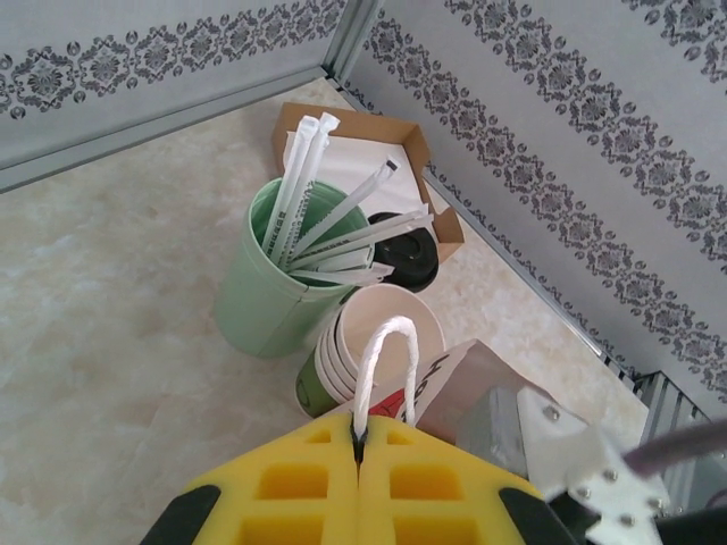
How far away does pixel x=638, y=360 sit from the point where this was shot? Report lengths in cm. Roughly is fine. 71
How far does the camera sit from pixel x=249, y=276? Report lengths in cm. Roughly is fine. 35
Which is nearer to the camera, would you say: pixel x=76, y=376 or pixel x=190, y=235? pixel x=76, y=376
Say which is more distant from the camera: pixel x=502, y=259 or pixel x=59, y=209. pixel x=502, y=259
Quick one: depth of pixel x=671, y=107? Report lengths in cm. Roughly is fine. 52
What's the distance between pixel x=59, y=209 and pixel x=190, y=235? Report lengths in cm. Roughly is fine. 12
